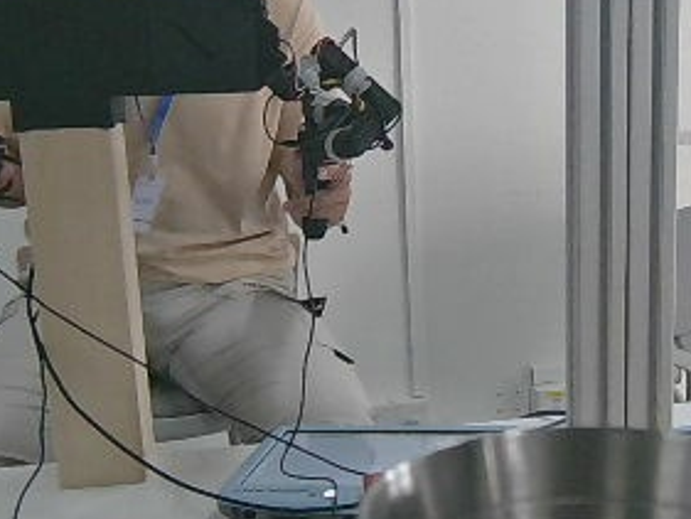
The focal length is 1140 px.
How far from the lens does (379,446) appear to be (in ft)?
4.214

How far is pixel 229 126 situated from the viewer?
1.741 m

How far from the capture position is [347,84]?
4.283ft

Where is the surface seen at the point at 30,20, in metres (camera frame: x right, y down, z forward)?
(-0.315, -0.241, 1.219)

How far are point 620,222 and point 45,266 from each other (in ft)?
2.570

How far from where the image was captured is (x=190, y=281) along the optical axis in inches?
68.85

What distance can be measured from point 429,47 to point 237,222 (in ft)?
3.200

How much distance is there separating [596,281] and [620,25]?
0.487ft

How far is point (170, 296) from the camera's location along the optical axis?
174.4 centimetres

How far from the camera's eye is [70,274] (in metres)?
1.281

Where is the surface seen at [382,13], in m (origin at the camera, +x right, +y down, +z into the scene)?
(0.083, -0.545, 2.561)

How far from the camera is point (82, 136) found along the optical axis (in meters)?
1.252

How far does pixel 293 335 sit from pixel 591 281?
0.976m

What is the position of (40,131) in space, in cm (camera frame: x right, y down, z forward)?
(-31.4, -13.3, 124.9)

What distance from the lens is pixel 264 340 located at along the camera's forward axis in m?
1.619

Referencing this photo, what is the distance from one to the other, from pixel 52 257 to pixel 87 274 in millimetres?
39

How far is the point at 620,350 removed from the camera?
2.197 ft
